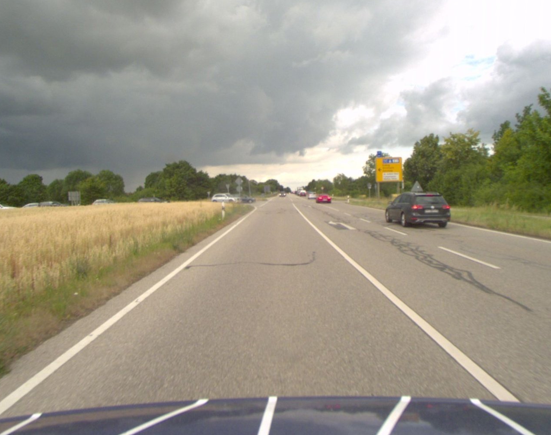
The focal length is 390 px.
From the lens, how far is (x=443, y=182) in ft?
126

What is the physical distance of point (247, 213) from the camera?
95.6ft

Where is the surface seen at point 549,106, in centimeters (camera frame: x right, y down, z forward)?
(1780, -722, 2535)

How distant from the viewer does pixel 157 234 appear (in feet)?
41.4

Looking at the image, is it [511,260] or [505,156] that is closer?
[511,260]

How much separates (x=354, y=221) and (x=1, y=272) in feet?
59.2

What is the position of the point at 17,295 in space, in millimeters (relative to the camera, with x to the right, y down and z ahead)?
(-3718, 1115, 5696)

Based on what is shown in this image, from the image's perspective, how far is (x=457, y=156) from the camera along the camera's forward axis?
129 feet

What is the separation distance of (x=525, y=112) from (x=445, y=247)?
37472 mm

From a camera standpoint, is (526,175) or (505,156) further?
(505,156)

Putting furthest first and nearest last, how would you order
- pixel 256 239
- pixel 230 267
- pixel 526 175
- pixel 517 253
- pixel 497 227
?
1. pixel 526 175
2. pixel 497 227
3. pixel 256 239
4. pixel 517 253
5. pixel 230 267

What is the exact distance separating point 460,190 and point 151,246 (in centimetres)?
3308

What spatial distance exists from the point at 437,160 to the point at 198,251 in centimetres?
4000

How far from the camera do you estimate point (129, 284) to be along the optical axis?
283 inches

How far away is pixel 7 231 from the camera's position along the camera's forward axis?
27.6ft

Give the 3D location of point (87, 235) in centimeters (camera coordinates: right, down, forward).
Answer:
(-465, 43, 975)

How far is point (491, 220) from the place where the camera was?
18697 millimetres

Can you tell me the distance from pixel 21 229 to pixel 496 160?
1467 inches

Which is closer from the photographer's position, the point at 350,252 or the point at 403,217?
the point at 350,252

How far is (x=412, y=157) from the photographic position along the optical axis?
4800 cm

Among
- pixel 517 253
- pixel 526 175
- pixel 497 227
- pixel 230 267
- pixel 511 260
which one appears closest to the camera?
pixel 230 267

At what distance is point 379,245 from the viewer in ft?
39.9

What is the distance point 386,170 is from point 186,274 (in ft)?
111
